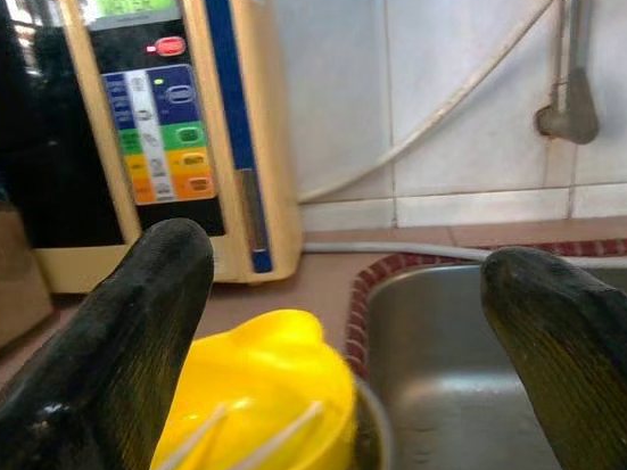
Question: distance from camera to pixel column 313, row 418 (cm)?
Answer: That's 20.8 cm.

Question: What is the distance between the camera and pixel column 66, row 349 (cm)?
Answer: Somewhere near 6.1 cm.

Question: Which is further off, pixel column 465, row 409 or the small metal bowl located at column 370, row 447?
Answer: It's pixel column 465, row 409.

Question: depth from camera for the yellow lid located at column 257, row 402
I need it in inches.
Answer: Approximately 10.0 in.

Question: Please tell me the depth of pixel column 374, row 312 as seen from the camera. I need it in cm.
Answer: 41.4 cm or so.

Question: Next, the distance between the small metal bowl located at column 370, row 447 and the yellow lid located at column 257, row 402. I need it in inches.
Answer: Just about 2.8 in.

